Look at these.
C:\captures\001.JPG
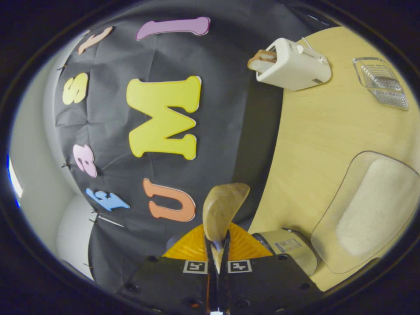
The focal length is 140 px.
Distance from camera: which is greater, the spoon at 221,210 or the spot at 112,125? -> the spot at 112,125
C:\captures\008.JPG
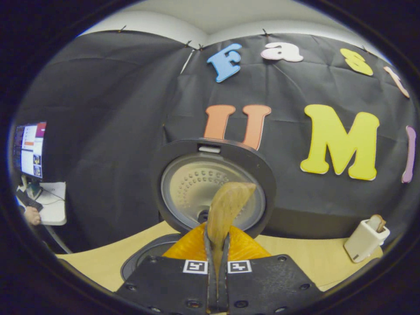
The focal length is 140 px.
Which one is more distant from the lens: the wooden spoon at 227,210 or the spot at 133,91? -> the spot at 133,91
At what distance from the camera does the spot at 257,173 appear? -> 14.3 centimetres
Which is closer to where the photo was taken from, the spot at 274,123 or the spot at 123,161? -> the spot at 274,123
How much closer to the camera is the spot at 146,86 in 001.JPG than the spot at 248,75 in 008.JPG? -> 19.9 centimetres
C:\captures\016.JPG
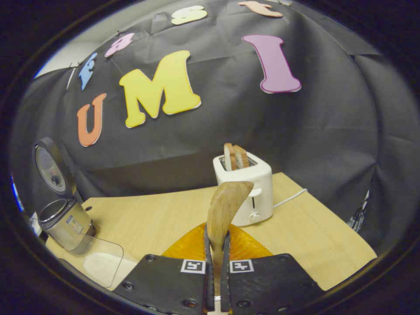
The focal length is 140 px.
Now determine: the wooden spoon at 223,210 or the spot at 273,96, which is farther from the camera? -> the spot at 273,96
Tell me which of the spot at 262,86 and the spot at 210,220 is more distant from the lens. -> the spot at 262,86
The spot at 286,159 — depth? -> 51.6 centimetres
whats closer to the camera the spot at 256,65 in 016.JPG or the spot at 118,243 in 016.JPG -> the spot at 118,243 in 016.JPG
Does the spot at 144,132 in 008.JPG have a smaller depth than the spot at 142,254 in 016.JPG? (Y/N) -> N
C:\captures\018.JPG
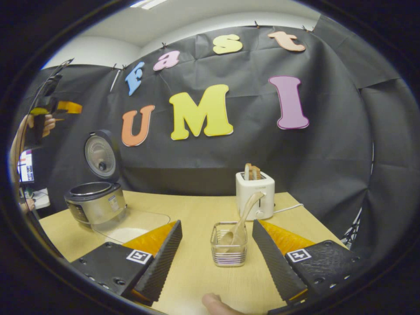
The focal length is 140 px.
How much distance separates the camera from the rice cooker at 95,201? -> 32.9 centimetres
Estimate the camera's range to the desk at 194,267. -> 22.9 centimetres
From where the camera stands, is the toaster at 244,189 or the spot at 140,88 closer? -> the toaster at 244,189
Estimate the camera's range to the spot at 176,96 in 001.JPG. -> 48.0 centimetres
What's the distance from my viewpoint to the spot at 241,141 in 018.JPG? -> 65.8 centimetres
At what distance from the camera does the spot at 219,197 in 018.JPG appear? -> 71.4 centimetres
